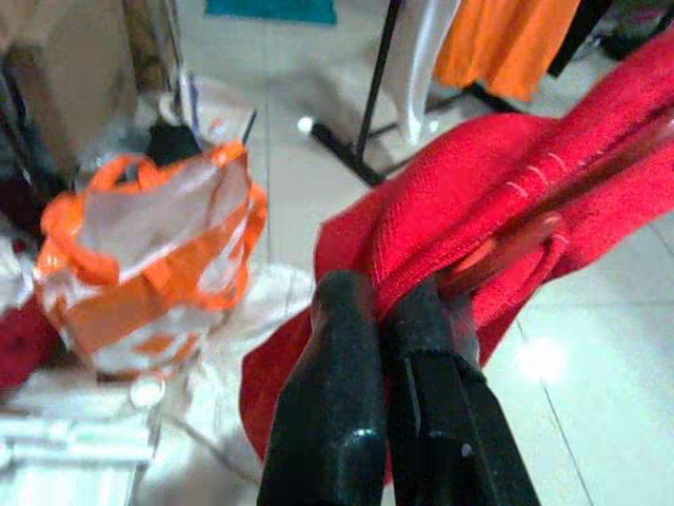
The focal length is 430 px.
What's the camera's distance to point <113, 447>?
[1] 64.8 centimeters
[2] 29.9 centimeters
[1] 64.8 centimeters
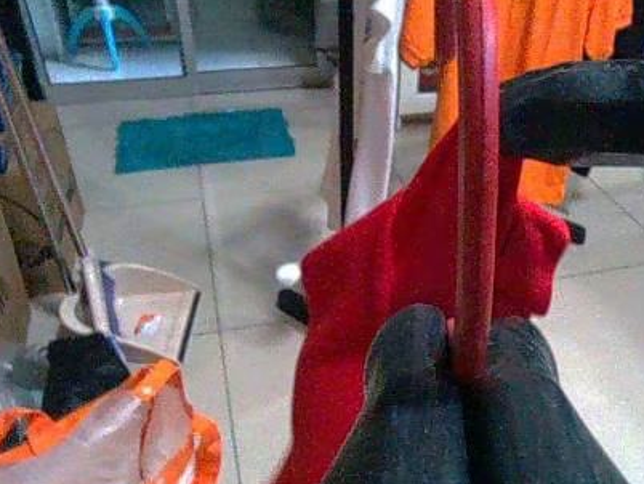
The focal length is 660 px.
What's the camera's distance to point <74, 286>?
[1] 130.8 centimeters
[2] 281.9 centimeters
[1] 130.8 centimeters
